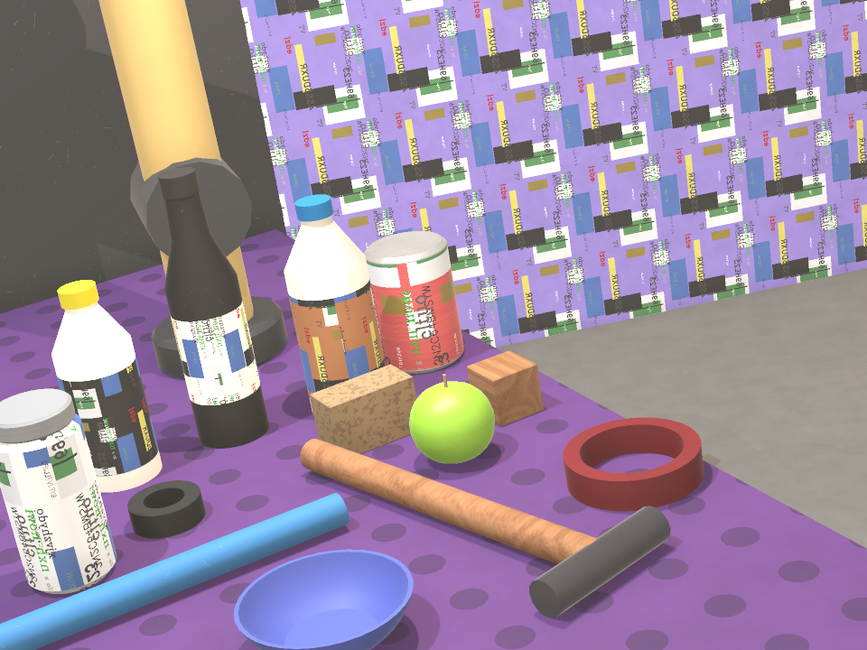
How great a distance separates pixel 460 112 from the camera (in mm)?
3667

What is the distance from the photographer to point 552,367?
3720 millimetres

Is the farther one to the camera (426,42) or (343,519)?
(426,42)

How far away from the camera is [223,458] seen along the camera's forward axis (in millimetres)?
1310

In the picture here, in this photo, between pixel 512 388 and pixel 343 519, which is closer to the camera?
pixel 343 519

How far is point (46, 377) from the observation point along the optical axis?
1.54 m

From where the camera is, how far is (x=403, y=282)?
137.3 cm

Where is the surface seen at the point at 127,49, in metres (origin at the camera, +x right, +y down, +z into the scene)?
(-0.265, -0.239, 1.385)

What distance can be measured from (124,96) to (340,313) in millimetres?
298

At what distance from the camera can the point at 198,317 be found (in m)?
1.28

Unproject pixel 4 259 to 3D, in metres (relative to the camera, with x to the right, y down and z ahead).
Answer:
(-0.463, -0.071, 1.726)

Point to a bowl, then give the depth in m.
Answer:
(325, 602), 1.060 m

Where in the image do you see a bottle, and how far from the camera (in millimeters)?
[105, 390], 1251 millimeters

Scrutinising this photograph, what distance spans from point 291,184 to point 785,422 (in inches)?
48.45

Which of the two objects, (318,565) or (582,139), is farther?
(582,139)

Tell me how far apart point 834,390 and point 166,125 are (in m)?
2.28

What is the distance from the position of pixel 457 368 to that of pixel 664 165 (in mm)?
2486

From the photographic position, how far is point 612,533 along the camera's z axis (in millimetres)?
1047

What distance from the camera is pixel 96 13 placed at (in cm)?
170.3
